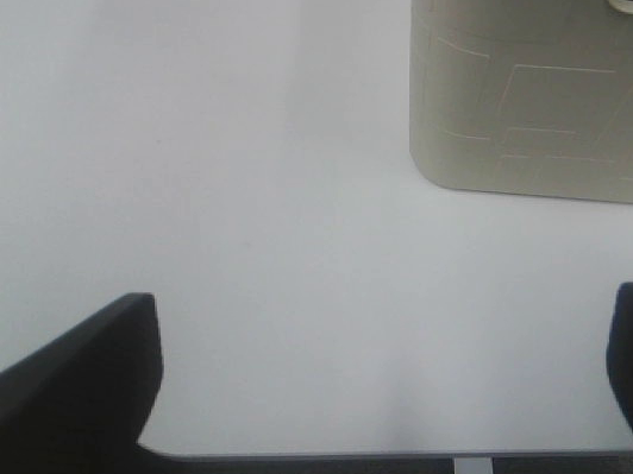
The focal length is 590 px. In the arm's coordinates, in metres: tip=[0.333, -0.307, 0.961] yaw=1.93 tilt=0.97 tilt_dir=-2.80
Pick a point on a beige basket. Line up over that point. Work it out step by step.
Beige basket: at (583, 79)
Spot straight below the gripper: below the picture
Offset right in the picture ≈ 0.097 m
Offset up in the picture ≈ 0.148 m
Picture right, in the arm's axes = (cos(yaw), sin(yaw)) = (cos(1.93), sin(1.93)) = (-0.352, 0.936)
Picture up, in the arm's axes = (-sin(yaw), cos(yaw)) = (-0.936, -0.352)
Move = offset right × picture right + offset up × picture up = 0.097 × (-0.352, 0.936) + 0.148 × (-0.936, -0.352) = (-0.173, 0.039) m
New position = tip + move = (0.333, -0.307) + (-0.173, 0.039) = (0.160, -0.268) m
Length of the move = √((-0.173)² + 0.039²) = 0.177 m
Already lined up (within 0.02 m)? 0.177 ≥ 0.02, so no
